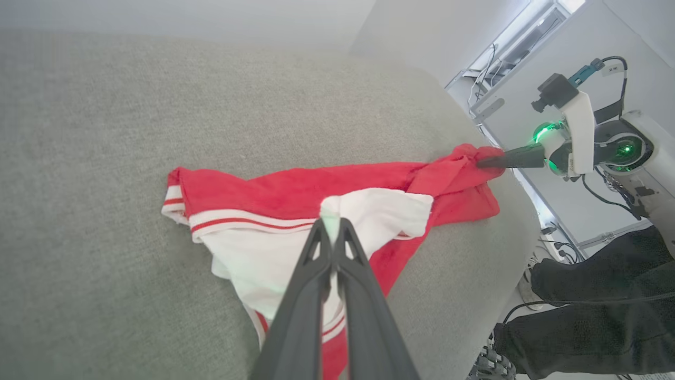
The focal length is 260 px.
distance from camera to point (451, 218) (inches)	13.8
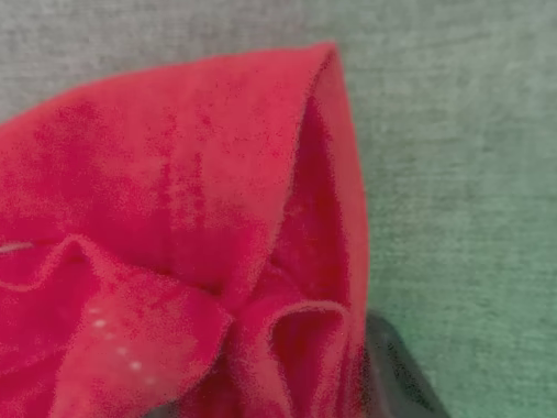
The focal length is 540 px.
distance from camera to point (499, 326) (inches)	3.3
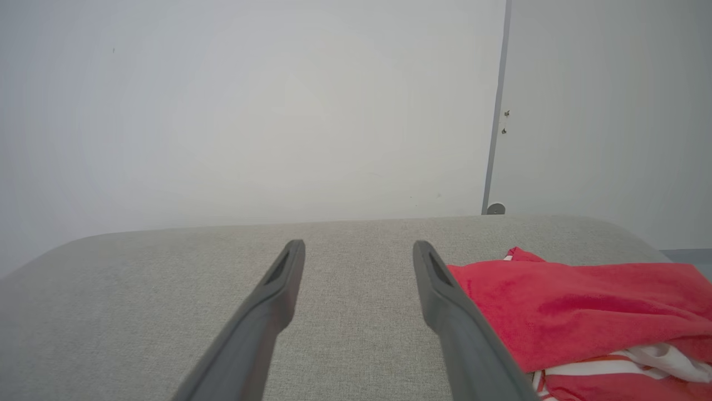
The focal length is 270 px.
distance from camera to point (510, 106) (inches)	21.5
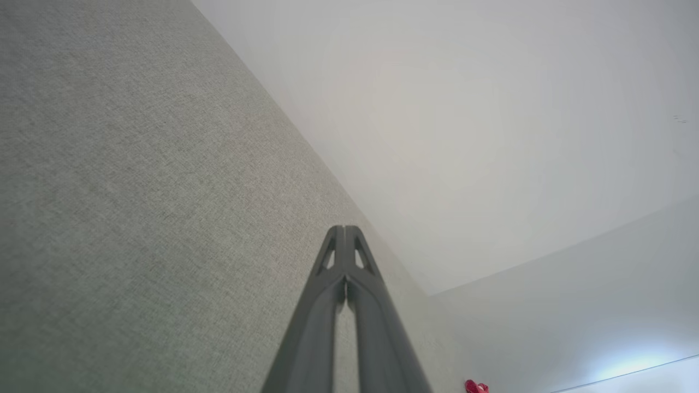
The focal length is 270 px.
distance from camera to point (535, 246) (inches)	28.7
